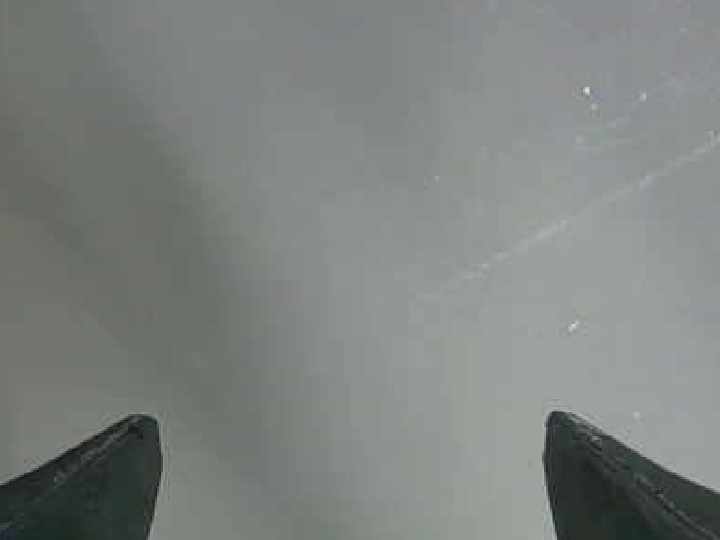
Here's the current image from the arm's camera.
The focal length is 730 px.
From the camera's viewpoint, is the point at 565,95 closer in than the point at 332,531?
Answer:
yep
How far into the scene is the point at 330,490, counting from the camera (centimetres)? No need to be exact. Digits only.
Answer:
33
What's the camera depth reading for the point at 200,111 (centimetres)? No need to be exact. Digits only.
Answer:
28
